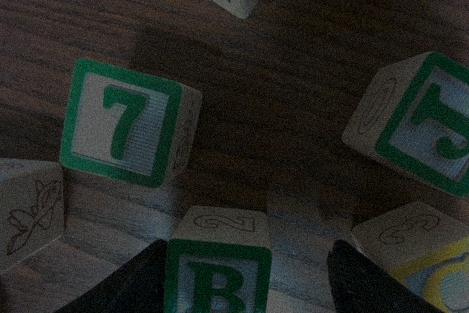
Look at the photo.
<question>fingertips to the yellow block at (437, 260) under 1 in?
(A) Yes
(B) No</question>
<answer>B</answer>
